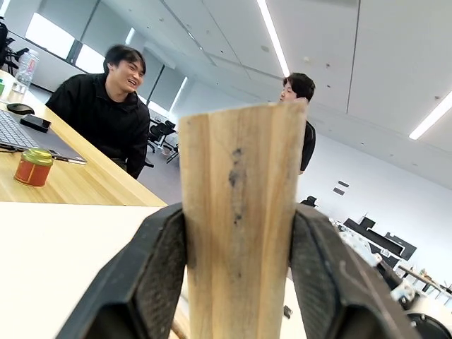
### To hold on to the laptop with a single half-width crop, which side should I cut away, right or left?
right

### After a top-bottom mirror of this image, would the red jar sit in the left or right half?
left

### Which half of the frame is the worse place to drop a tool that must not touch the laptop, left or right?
left

